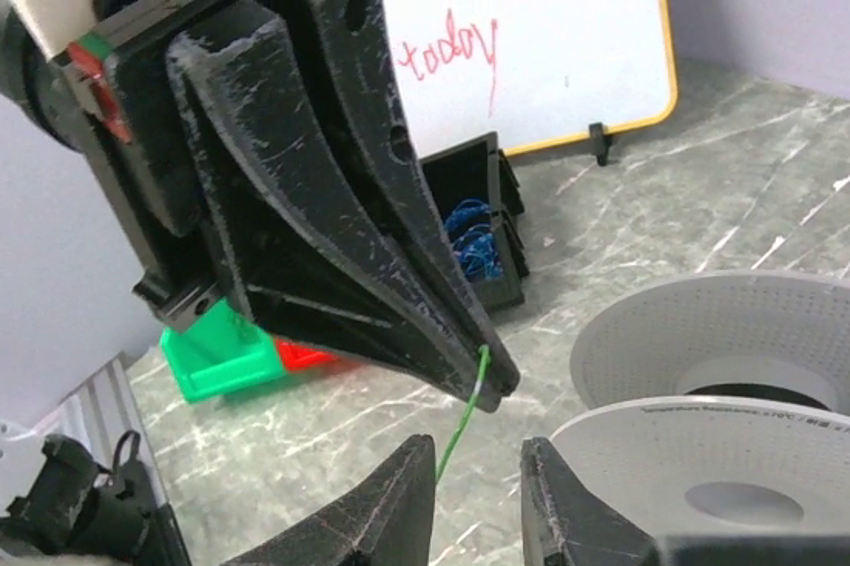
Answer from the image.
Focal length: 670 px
What distance along the pointing axis separates the jaws from the perforated white spool near (x=802, y=332)?
Around 123 millimetres.

How far does the perforated white spool near (x=802, y=332) sit to either side of the jaws?
139 millimetres to the right.

